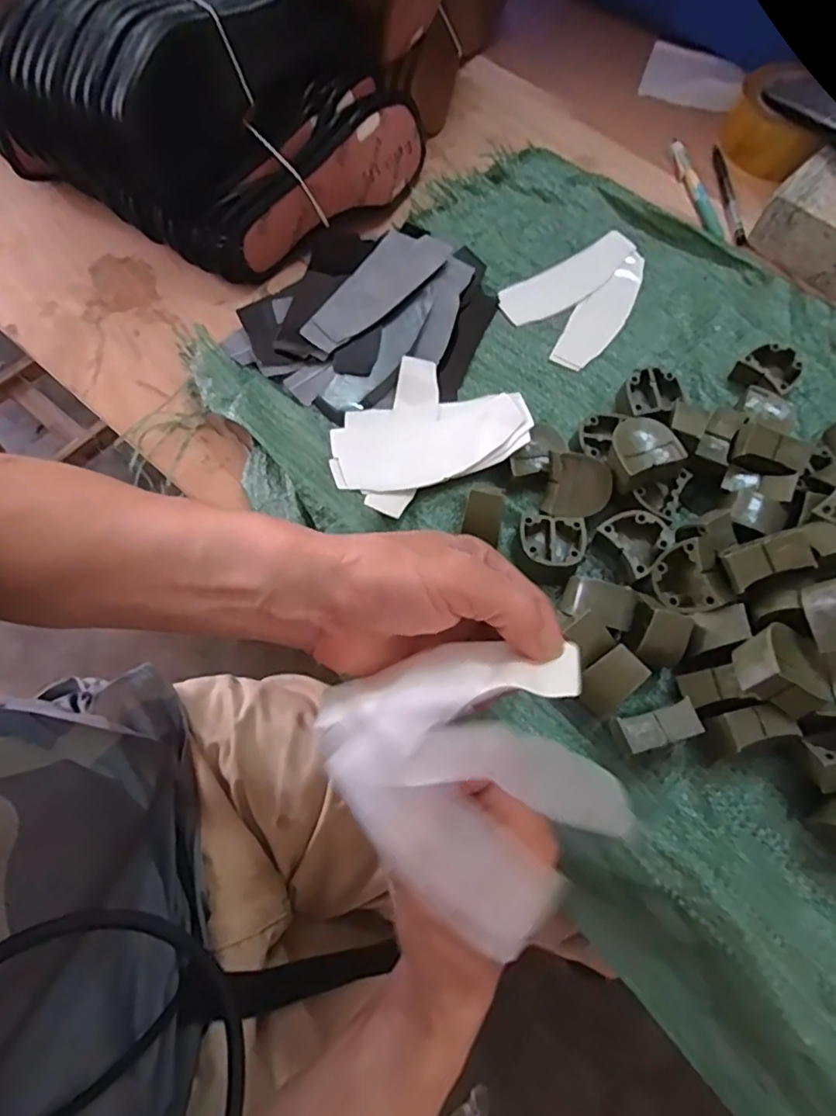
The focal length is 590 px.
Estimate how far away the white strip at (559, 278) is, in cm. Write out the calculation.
Endpoints: (504, 316), (635, 245)
True size ≈ 12.9 cm
Size in pixels = √((635 - 504)² + (316 - 245)²) = 149 px
Depth = focal length × true size / size in pixels = 590 × 12.9 / 149 = 51.1 cm
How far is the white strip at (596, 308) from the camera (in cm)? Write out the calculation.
Endpoints: (642, 258), (557, 365)
True size ≈ 11.5 cm
Size in pixels = √((642 - 557)² + (365 - 258)²) = 137 px
Depth = focal length × true size / size in pixels = 590 × 11.5 / 137 = 49.5 cm
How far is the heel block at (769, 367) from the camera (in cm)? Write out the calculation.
Endpoints: (736, 362), (799, 377)
True size ≈ 5.1 cm
Size in pixels = √((799 - 736)² + (377 - 362)²) = 65 px
Depth = focal length × true size / size in pixels = 590 × 5.1 / 65 = 46.3 cm
